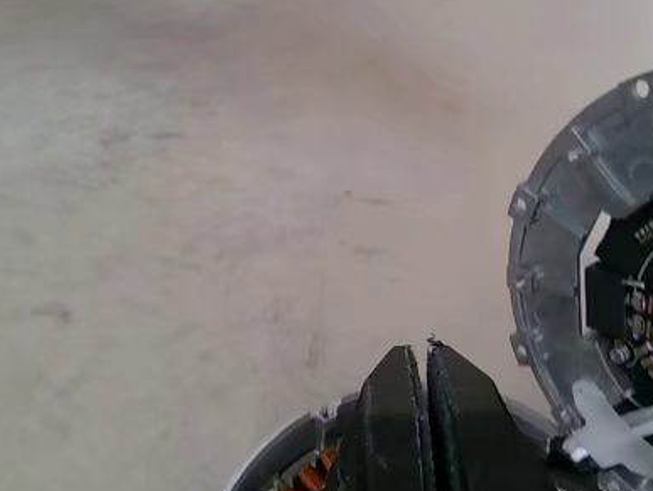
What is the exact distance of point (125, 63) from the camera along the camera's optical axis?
10.58 inches

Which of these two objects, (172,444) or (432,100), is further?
(432,100)

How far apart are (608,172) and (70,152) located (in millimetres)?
187

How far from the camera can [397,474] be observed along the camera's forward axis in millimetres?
71

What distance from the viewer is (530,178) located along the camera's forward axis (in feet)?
0.427

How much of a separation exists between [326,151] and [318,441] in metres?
0.130

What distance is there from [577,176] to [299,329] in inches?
3.93

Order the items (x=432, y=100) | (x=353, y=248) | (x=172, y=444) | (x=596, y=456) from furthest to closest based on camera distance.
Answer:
(x=432, y=100), (x=353, y=248), (x=172, y=444), (x=596, y=456)

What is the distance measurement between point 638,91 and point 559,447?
75 millimetres

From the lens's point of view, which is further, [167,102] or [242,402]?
[167,102]

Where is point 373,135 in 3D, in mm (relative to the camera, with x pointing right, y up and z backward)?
(18, 41, -253)

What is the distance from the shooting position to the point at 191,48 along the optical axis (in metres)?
0.276

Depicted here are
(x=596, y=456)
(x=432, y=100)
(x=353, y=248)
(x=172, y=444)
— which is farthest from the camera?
(x=432, y=100)

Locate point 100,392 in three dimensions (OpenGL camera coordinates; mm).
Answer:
(-60, -39, -177)

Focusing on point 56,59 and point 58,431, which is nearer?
point 58,431

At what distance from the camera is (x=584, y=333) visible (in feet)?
0.434

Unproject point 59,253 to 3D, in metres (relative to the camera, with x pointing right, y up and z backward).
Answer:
(-0.082, -0.003, -0.209)

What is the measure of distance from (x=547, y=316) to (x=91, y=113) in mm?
186

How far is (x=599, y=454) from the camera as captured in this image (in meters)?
0.131

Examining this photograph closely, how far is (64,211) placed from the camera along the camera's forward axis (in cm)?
22.1

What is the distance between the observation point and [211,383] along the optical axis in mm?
182

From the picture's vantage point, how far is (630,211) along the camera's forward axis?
4.57 inches

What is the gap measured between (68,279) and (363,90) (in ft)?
0.439
